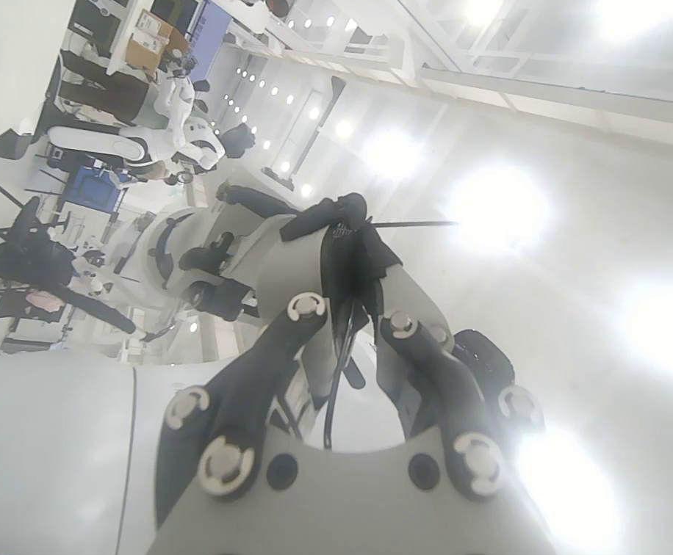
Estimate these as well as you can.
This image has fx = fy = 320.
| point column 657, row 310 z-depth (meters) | 3.34 |
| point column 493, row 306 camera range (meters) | 4.56 |
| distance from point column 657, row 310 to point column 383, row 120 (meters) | 4.59 |
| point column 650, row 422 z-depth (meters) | 3.48 |
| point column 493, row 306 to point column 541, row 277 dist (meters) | 0.76 |
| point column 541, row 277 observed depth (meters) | 4.10 |
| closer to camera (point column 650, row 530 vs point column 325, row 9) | point column 650, row 530 |
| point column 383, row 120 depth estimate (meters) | 5.39 |
